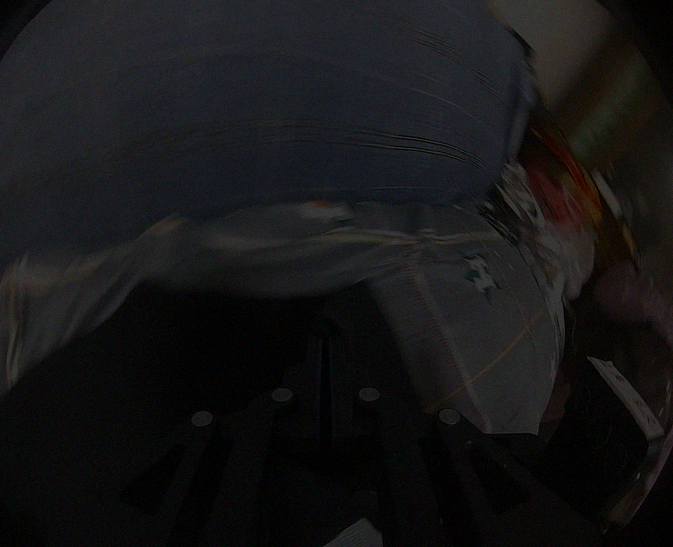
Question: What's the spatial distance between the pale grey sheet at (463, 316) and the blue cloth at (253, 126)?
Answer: 12.0 inches.

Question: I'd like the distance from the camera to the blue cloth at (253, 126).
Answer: 6.9 inches.

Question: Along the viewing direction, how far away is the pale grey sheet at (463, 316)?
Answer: 11.3 inches.

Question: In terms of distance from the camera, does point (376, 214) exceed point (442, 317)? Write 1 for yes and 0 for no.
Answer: 1

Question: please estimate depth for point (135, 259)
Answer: 7.2 inches.

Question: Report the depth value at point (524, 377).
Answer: 10.9 inches.

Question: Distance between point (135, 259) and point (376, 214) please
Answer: 11.3 inches.

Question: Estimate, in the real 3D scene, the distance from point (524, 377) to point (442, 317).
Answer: 7.7 inches.

